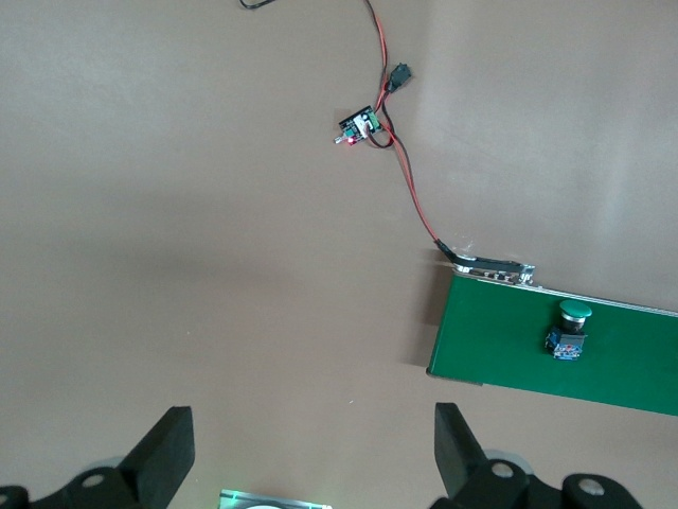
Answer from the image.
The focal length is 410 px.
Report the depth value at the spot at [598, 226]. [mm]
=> 606 millimetres
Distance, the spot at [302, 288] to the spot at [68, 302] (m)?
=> 0.366 metres
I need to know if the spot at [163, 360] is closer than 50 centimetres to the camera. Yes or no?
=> No
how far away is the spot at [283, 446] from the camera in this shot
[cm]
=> 69.3 centimetres
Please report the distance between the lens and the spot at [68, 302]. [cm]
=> 63.2 centimetres
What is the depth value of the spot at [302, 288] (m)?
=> 0.628 metres
